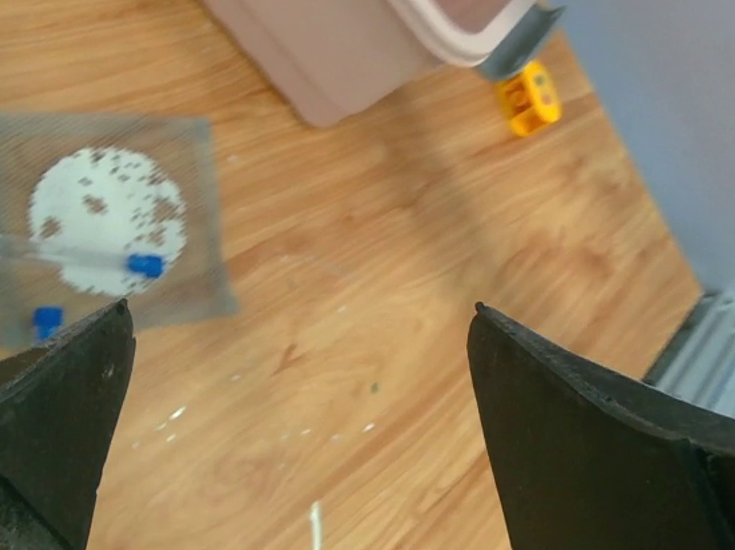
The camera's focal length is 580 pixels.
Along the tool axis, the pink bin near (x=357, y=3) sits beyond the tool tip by 0.209 m.
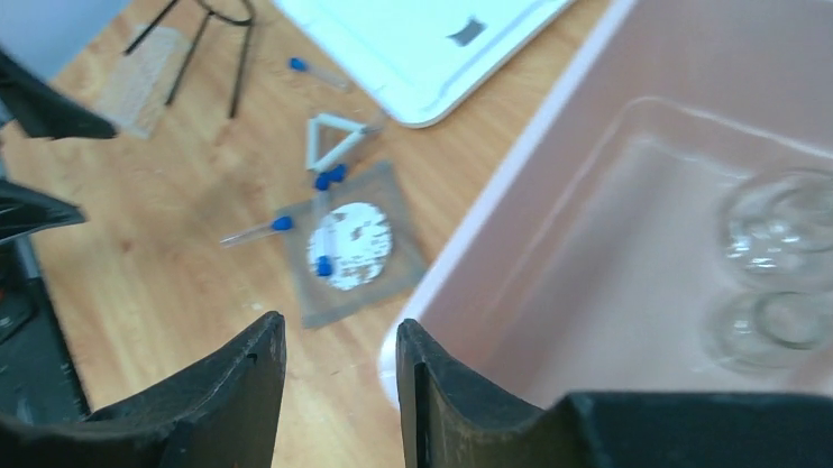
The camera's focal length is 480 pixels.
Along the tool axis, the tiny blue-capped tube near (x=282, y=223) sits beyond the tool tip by 0.240 m.
